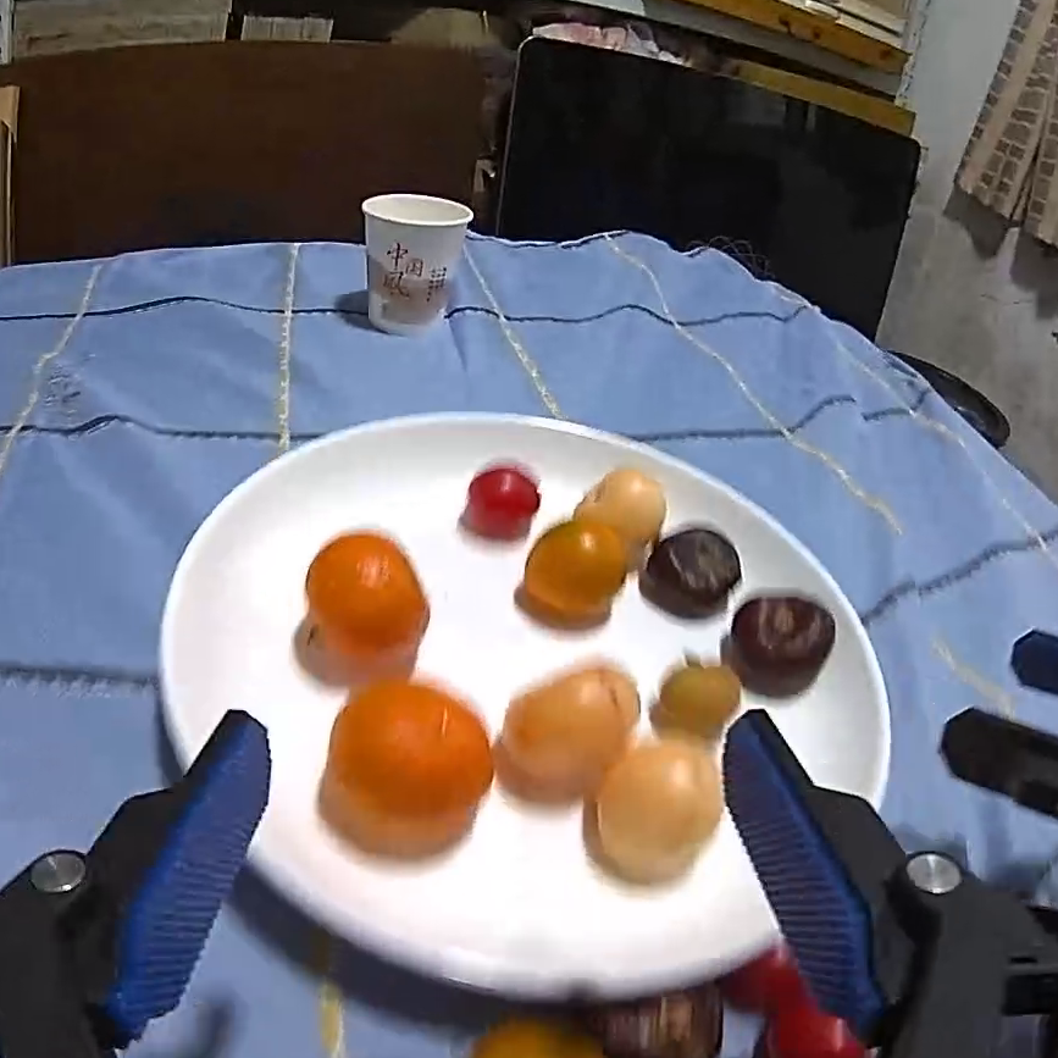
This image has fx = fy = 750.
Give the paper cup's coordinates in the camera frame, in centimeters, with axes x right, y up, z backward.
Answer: (-5.0, 18.4, -44.2)
